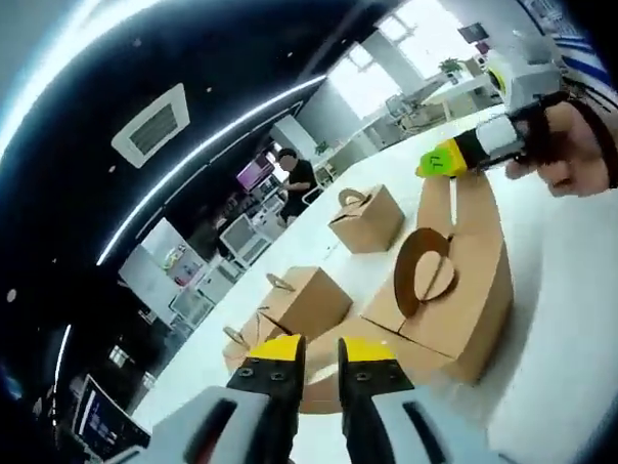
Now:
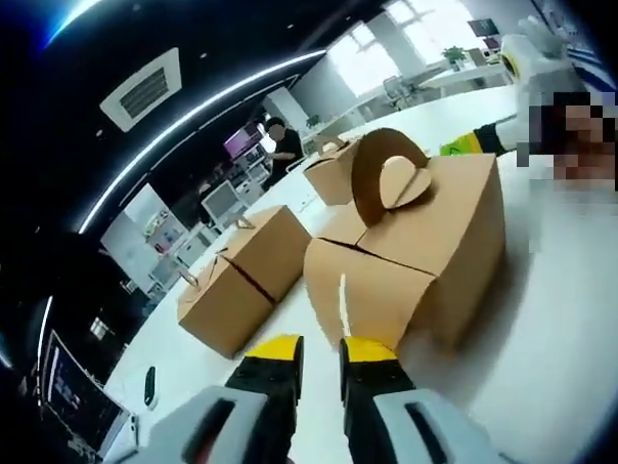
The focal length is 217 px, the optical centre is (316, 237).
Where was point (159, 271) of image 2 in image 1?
[180, 304]
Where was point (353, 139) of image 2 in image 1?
[373, 191]
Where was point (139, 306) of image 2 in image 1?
[160, 336]
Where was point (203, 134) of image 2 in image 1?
[214, 167]
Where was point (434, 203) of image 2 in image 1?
[455, 292]
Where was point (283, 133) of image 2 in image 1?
[295, 164]
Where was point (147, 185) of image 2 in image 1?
[163, 220]
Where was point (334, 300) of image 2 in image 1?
hidden
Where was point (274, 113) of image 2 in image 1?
[283, 142]
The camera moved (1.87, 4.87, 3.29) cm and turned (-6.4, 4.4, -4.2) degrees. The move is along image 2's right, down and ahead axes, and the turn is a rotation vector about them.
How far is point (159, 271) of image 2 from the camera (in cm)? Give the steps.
Same point in image 1: (180, 304)
Lens distortion: too large to triangulate
Depth by eye ≈ 250.8 cm
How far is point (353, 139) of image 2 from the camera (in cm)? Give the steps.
Same point in image 1: (373, 191)
Lens distortion: too large to triangulate
Depth by eye ≈ 34.1 cm
